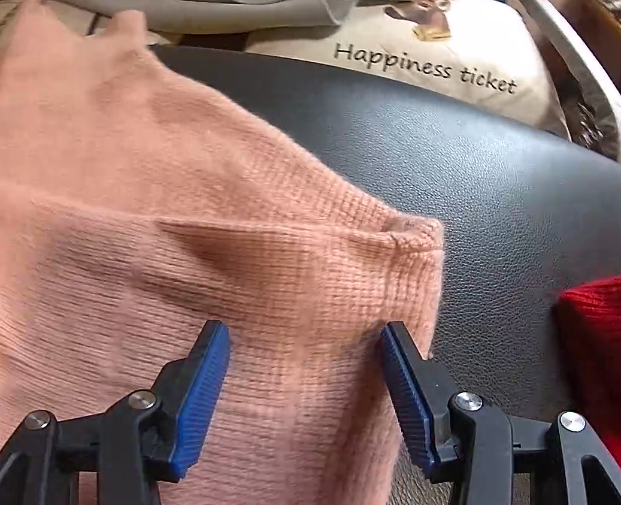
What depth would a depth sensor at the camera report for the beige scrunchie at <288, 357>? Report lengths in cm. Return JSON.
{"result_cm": null}
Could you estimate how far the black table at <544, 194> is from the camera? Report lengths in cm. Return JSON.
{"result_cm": 20.8}
